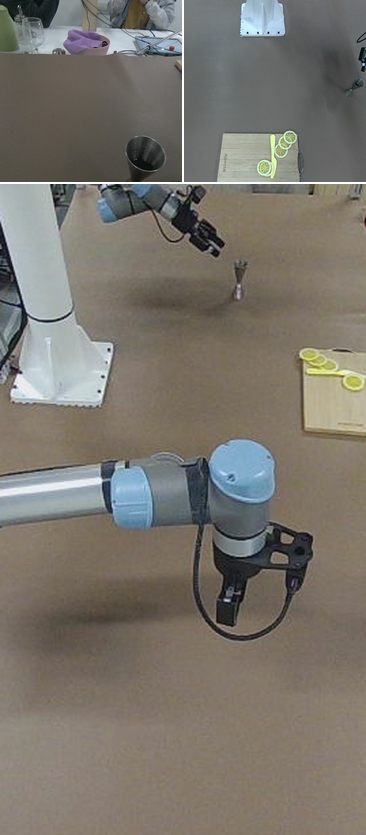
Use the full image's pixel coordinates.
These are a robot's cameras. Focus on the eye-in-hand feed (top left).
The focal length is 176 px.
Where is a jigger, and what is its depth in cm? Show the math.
Position in the image: (145, 157)
Endpoints: (127, 159), (166, 158)
Span in pixels = √((166 - 127)² + (159 - 158)²) = 39 px
True span ≈ 5.0 cm
Distance from the camera = focal length · true span / span in pixels = 176 · 5.0 / 39 = 22.6 cm
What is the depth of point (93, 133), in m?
0.37
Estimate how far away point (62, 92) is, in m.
0.47
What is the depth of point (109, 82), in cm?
52.6
